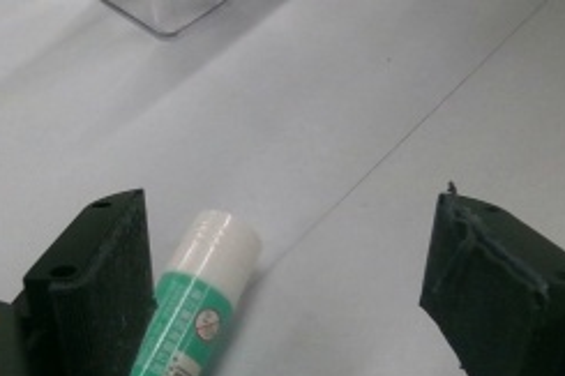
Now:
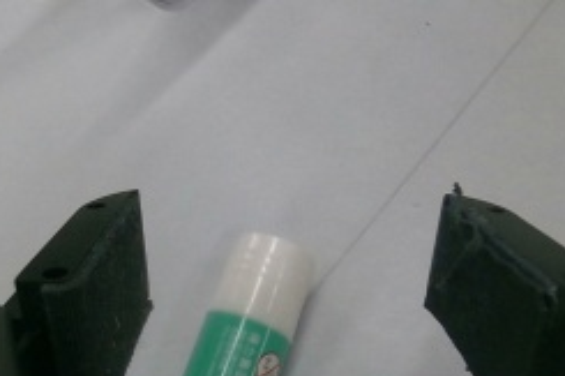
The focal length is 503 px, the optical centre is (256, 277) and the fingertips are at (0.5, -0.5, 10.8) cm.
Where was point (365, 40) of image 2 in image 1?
[333, 70]
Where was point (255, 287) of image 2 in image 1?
[206, 255]
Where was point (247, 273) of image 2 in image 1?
[201, 242]
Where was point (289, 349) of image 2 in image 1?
[233, 316]
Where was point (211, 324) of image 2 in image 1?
[162, 282]
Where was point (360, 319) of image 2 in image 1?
[305, 299]
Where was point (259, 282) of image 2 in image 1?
[210, 251]
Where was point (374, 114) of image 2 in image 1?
[335, 129]
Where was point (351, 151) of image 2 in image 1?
[311, 158]
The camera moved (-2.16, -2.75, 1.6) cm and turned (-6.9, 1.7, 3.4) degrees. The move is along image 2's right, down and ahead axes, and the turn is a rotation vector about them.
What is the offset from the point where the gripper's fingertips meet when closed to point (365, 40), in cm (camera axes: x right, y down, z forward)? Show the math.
Match in image 1: (333, 70)
Lens distortion: small
Corrected for the turn = (333, 70) rotated by (6.9, -1.7, -3.4) degrees = (307, -8)
Disparity in x = 307 - 365 = -58 px
Pixels from centre = 307 - 256 = 51 px
Depth = (focal length · move right - pixels from centre · move ahead) / disparity = (503 · (-2.16) - 51 · 1.6) / (-58) = (-1086.48 - 81.6) / (-58) = -1168.08 / (-58) = 20.1 cm
Right of the camera = (x - centre x) · depth / focal length = (365 - 256) · 20.1 / 503 = 4.4 cm
Down from the camera = (y - centre y) · depth / focal length = (40 - 277) · 20.1 / 503 = -9.5 cm
From the fingertips = (right, down, depth) - fingertips = (4.4, -9.5, 20.1) - (0.5, -0.5, 10.8) = (3.9, -9.0, 9.3) cm
Between the fingers? no
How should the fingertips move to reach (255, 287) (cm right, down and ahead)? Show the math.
Match in image 1: (206, 255)
Lens distortion: small
Corrected for the turn = (206, 255) rotated by (6.9, -1.7, -3.4) degrees = (187, 197)
Disparity in y = 197 - 287 = -90 px
Pixels from centre = 197 - 277 = -80 px
Depth = (focal length · move down - pixels from centre · move ahead) / disparity = (503 · (-2.75) - (-80) · 1.6) / (-90) = (-1383.25 - (-128)) / (-90) = -1255.25 / (-90) = 13.9 cm
Right of the camera = (x - centre x) · depth / focal length = (255 - 256) · 13.9 / 503 = 0.0 cm
Down from the camera = (y - centre y) · depth / focal length = (287 - 277) · 13.9 / 503 = 0.3 cm
From the fingertips = (right, down, depth) - fingertips = (0.0, 0.3, 13.9) - (0.5, -0.5, 10.8) = (-0.5, 0.8, 3.1) cm
Between the fingers? no
